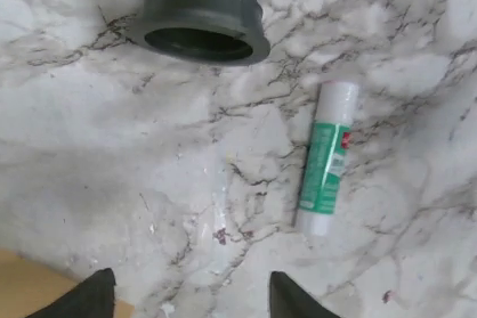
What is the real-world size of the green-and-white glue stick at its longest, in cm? Somewhere around 8.2 centimeters.
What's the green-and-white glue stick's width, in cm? I'd say 1.9 centimeters.
